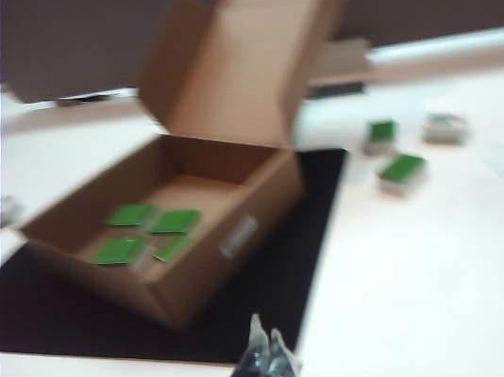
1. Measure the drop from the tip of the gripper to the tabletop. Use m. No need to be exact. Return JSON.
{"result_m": 0.18}
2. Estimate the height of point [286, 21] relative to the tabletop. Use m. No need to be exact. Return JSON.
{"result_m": 0.15}
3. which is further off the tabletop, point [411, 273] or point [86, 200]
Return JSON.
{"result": "point [86, 200]"}
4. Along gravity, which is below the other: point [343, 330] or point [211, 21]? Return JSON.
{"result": "point [343, 330]"}
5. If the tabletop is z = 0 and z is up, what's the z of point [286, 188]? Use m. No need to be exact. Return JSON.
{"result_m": 0.03}
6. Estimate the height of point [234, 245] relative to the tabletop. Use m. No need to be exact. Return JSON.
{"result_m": 0.03}
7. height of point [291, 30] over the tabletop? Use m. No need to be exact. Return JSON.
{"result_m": 0.14}
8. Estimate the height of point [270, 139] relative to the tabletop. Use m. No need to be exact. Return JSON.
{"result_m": 0.06}
